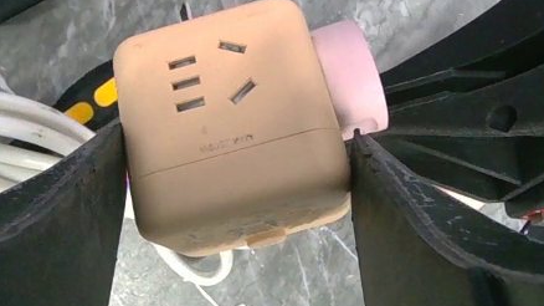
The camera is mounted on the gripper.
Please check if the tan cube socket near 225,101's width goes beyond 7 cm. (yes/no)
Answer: no
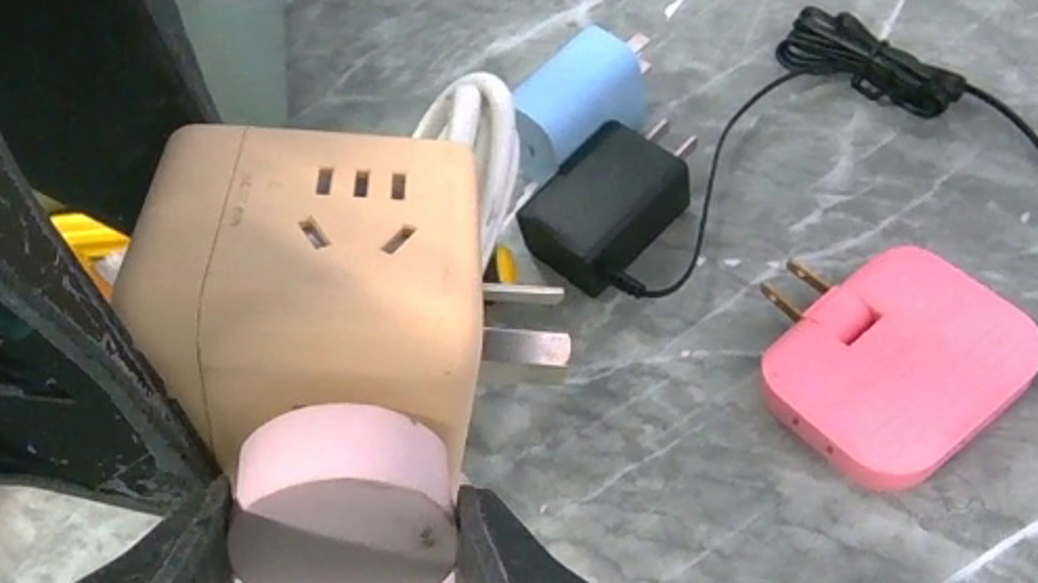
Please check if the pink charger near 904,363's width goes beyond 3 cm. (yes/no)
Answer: yes
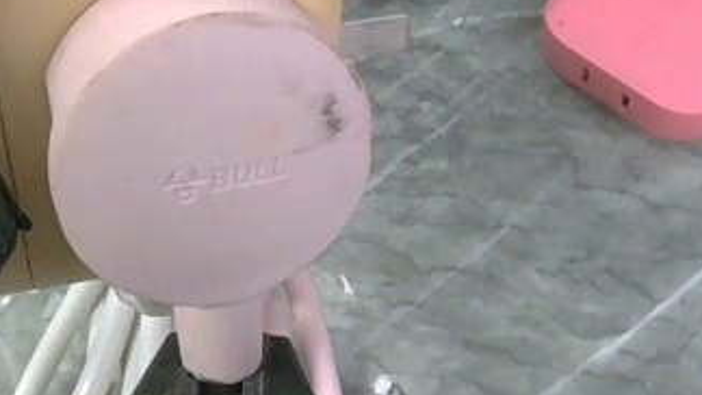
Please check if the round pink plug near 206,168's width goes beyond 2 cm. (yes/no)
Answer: yes
